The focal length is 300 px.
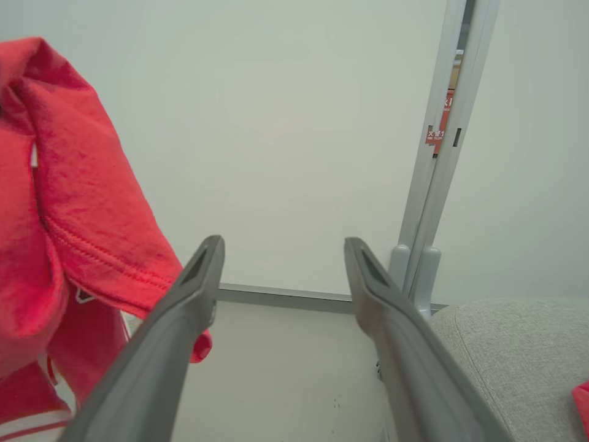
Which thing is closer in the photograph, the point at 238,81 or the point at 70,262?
the point at 70,262

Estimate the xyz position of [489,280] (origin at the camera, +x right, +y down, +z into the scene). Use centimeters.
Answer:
(44.9, 13.7, 72.2)

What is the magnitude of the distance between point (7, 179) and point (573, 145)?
809 millimetres

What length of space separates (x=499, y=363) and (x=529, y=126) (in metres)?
0.481

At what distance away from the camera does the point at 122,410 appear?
0.168ft

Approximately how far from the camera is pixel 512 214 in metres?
0.651

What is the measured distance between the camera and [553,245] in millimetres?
672

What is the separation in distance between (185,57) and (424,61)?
1.454 ft

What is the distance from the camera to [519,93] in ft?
1.827

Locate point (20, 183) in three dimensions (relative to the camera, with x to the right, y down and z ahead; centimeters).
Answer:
(-12.2, -1.7, 12.3)

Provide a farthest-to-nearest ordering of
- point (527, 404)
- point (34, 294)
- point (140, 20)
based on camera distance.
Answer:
point (140, 20) > point (527, 404) > point (34, 294)

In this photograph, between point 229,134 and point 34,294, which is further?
point 229,134

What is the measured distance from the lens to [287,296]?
2.846ft

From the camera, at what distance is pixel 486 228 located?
66.9cm

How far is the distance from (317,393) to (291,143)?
510mm

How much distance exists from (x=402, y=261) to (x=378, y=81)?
38.8cm

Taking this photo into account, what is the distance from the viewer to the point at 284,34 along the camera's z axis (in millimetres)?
540

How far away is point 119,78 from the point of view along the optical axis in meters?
0.586

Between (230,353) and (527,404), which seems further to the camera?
(230,353)

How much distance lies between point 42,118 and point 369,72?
21.54 inches

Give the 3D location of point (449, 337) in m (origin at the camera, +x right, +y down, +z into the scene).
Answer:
(0.177, 0.134, 0.357)

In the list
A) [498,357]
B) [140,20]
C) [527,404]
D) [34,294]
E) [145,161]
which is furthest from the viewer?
[145,161]

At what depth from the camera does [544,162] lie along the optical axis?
1.975ft
